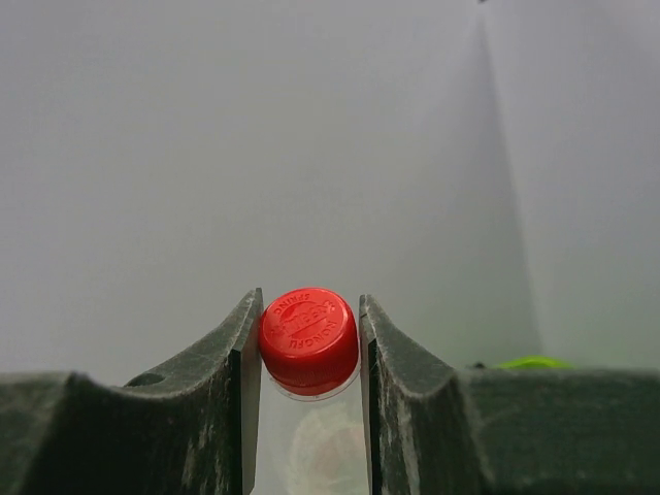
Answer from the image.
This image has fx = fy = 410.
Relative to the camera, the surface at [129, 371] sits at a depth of 22.6 inches.
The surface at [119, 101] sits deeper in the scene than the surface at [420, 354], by 17.2 inches.
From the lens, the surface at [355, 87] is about 23.0 inches away.
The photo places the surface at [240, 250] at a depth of 23.4 inches.
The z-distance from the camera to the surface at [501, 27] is 23.7 inches.
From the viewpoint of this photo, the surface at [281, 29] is 21.7 inches away.
